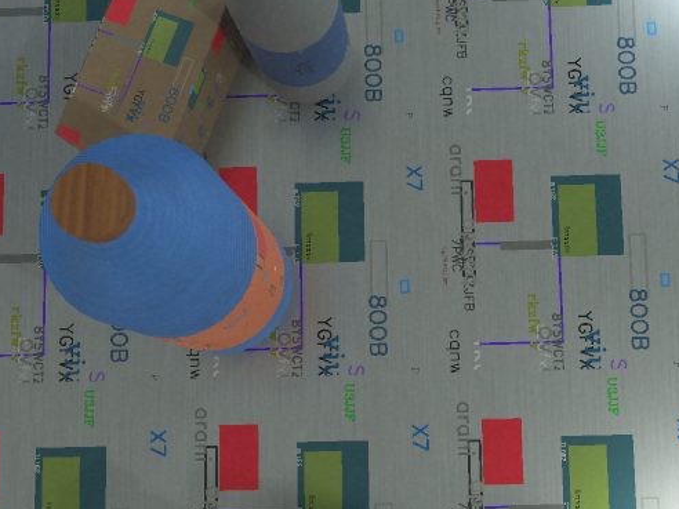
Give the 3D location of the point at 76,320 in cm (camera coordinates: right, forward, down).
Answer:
(-16.3, 83.5, 4.1)

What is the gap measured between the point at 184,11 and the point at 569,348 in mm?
307

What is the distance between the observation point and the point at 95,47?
774 millimetres

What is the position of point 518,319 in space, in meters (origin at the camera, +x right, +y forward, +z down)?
(0.110, 0.813, 0.040)

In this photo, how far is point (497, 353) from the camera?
2.663ft

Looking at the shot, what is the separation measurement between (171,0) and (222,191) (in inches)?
8.56

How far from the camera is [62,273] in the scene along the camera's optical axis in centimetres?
58.3

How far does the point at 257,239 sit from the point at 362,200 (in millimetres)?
164

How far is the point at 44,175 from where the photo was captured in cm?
84.9

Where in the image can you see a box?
[156,55]

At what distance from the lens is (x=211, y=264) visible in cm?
58.9

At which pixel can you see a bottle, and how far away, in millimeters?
(284, 2), 677 millimeters

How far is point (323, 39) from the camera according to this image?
0.732 m

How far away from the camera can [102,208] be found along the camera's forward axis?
20.57 inches

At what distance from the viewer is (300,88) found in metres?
0.806
